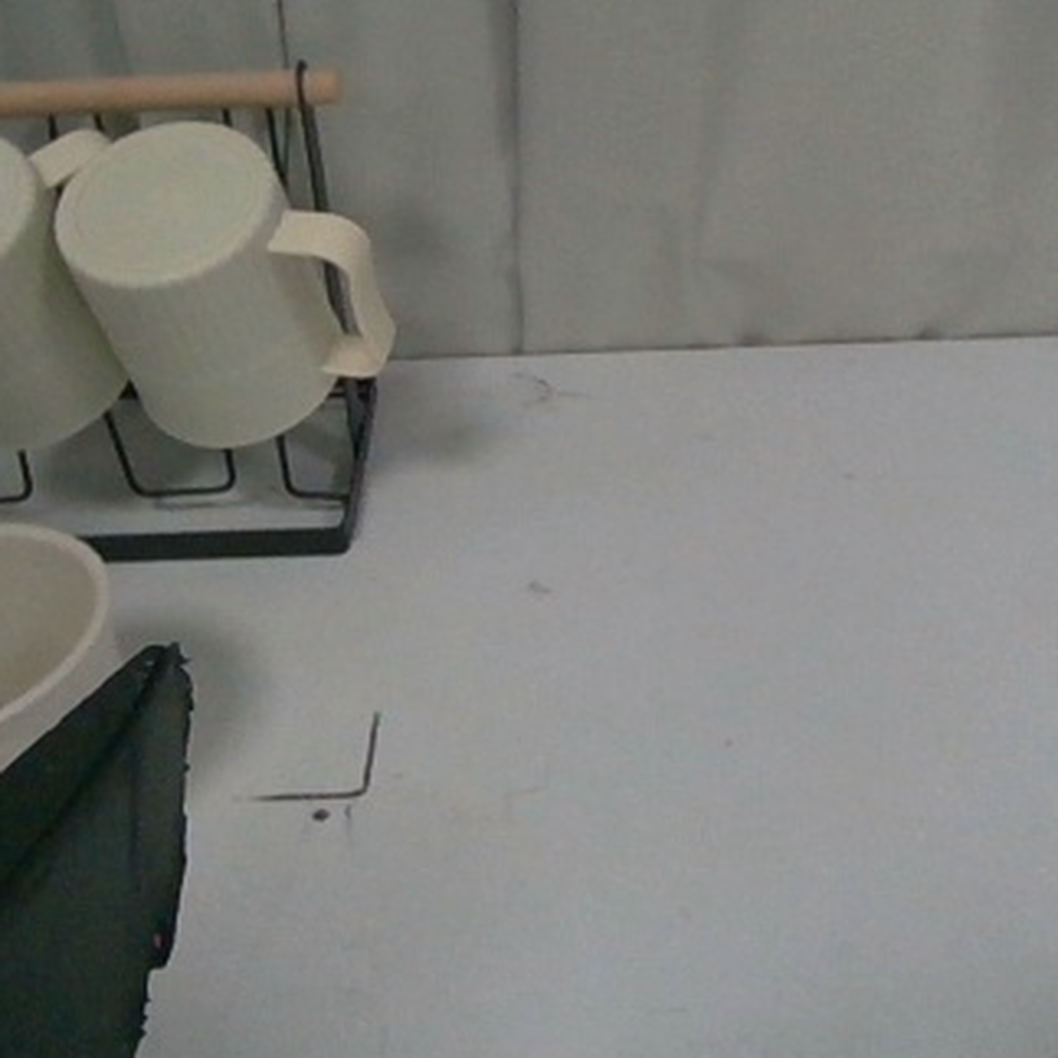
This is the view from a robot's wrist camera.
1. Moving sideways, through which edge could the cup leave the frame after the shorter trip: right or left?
Left
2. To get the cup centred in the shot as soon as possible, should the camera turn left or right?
Left
